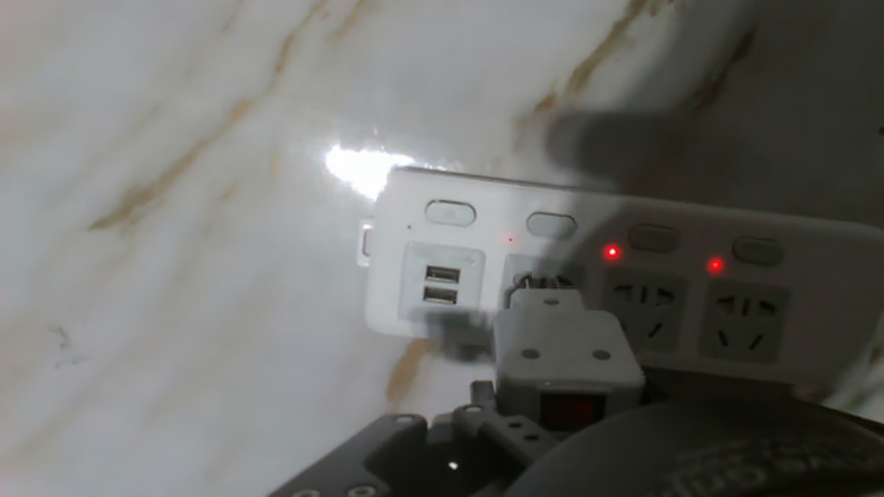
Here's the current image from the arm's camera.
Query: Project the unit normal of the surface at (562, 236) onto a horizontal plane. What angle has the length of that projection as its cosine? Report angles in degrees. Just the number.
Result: 84
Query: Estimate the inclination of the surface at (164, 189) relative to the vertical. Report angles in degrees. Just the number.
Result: 90
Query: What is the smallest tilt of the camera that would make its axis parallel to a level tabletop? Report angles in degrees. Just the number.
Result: 83
